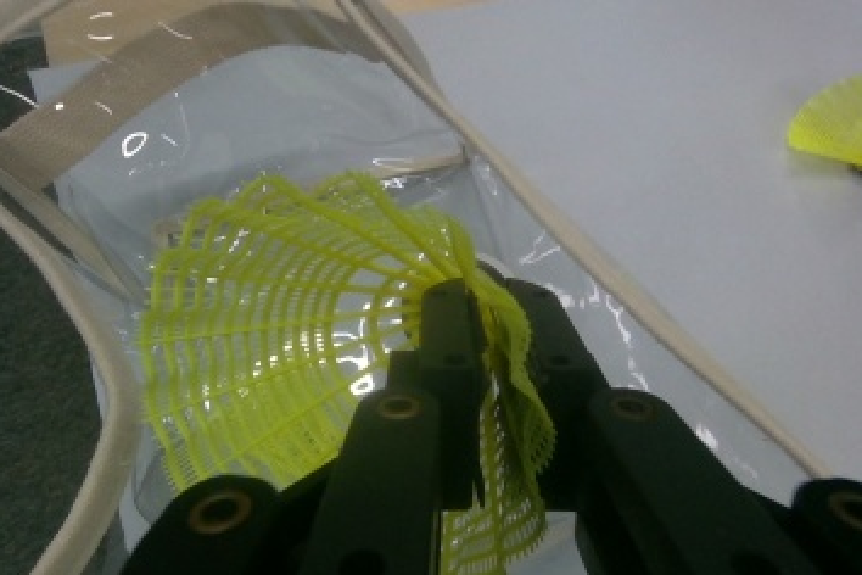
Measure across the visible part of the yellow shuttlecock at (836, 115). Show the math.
Real span ≈ 6.1 cm
Edges: (830, 86), (846, 162)
Span in the image = √((846 - 830)² + (162 - 86)²) = 78 px
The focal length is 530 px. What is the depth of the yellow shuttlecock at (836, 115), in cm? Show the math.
Depth = focal length × real span / span in the image = 530 × 6.1 / 78 = 41.4 cm
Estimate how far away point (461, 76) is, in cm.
38.1
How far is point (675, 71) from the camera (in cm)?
41.6
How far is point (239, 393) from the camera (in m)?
0.158
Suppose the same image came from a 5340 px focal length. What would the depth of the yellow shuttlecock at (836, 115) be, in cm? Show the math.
Depth = focal length × real span / span in the image = 5340 × 6.1 / 78 = 417.6 cm
